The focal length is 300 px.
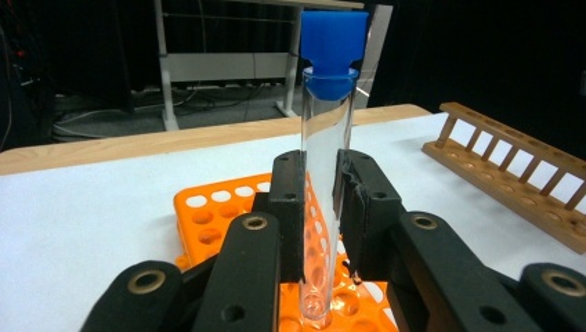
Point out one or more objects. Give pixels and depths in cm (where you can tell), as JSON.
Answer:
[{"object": "wooden rack", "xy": [513, 172], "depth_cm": 47.4}, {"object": "clear test tube", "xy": [321, 208]}]

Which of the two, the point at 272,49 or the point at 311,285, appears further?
the point at 272,49

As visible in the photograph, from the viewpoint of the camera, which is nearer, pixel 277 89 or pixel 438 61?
pixel 438 61

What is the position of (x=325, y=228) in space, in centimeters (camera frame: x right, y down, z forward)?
(1.0, 1.9, 9.0)

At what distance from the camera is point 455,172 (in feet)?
1.505

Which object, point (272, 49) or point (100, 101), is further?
point (272, 49)

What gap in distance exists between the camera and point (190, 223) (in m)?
0.243

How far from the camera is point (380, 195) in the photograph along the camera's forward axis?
0.243ft

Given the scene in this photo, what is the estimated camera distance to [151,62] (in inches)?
77.46

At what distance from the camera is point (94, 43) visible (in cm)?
140.0

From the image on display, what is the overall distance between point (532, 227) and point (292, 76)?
1688mm

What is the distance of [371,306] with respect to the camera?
203mm

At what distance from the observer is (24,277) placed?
0.780 feet

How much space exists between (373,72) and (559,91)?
2096mm

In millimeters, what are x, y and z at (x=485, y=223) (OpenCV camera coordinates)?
(238, 70, 368)

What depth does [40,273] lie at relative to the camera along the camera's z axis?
0.795 ft

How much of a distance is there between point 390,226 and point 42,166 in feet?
1.509

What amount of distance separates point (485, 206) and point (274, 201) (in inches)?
16.41
